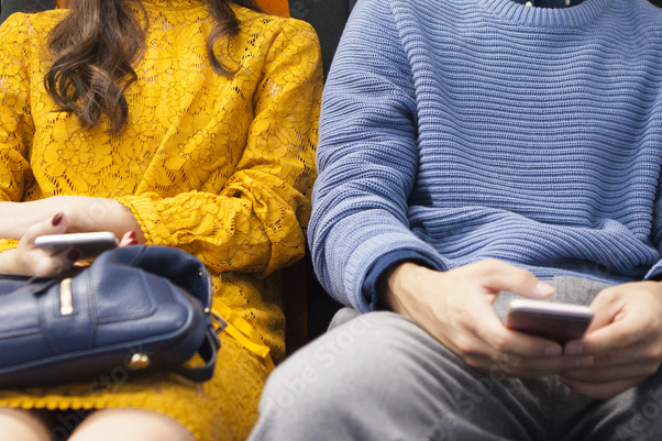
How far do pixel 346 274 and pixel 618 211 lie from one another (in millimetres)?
465

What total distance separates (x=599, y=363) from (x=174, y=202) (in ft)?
2.17

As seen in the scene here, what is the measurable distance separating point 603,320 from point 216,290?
1.96ft

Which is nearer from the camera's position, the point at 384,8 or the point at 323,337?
the point at 323,337

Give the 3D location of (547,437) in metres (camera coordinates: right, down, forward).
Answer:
(0.27, 0.28, 1.08)

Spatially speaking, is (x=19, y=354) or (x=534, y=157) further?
(x=534, y=157)

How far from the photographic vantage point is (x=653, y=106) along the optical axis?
135 centimetres

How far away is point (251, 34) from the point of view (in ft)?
5.00

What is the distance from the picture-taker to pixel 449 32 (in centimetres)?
137

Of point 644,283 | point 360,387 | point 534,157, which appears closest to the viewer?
point 360,387

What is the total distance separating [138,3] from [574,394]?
40.2 inches

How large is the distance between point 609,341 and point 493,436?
172 mm

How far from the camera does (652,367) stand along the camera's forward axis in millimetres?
984

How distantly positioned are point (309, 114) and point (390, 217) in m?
0.42

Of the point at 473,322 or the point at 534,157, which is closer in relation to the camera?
the point at 473,322

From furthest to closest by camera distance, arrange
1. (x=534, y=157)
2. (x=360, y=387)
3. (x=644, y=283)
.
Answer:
1. (x=534, y=157)
2. (x=644, y=283)
3. (x=360, y=387)

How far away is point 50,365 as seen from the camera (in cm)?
97

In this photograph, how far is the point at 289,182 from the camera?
4.61 feet

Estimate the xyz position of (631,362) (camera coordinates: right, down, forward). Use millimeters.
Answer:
(343, 162, 969)

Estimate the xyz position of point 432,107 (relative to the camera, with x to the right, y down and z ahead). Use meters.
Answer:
(0.15, -0.17, 1.29)

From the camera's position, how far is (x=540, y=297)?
98cm

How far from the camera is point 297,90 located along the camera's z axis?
1.47m

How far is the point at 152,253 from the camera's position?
1.04 m
